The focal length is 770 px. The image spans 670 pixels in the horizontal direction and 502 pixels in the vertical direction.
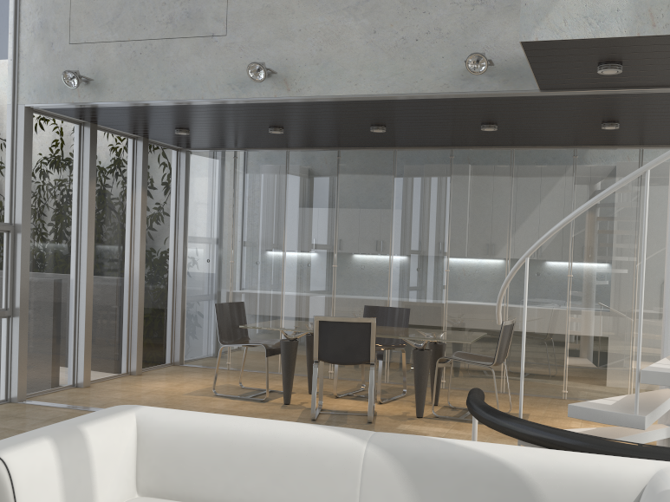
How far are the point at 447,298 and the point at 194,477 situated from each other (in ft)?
18.3

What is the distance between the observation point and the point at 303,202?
9.15m

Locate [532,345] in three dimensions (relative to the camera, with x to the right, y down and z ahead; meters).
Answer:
(2.14, 1.02, 8.20)

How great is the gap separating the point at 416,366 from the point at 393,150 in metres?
2.96

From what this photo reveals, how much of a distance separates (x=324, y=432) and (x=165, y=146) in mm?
6865

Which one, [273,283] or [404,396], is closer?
[404,396]

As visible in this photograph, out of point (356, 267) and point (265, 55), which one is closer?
point (265, 55)

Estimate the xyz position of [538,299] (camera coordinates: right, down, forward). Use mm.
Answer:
(2199, 523, 8186)

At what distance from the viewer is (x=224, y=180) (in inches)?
374

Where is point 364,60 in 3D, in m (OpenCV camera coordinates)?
(0.23, -1.48, 6.01)

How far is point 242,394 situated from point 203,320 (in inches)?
78.7

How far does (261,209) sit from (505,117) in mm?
3648

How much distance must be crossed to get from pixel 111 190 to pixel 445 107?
158 inches

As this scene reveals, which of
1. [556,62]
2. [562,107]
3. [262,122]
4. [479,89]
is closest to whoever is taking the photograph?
[556,62]

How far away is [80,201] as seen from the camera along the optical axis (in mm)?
7983

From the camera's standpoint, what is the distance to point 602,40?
4245mm

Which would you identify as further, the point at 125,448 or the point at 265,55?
the point at 265,55

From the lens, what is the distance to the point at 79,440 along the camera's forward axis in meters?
3.11

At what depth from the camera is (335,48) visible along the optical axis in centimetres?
609

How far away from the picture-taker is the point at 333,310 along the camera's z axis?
8.97 meters

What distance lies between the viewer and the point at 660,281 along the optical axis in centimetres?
777

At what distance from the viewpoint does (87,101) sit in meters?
6.88

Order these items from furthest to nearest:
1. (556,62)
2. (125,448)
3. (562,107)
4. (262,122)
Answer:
(262,122) > (562,107) > (556,62) > (125,448)
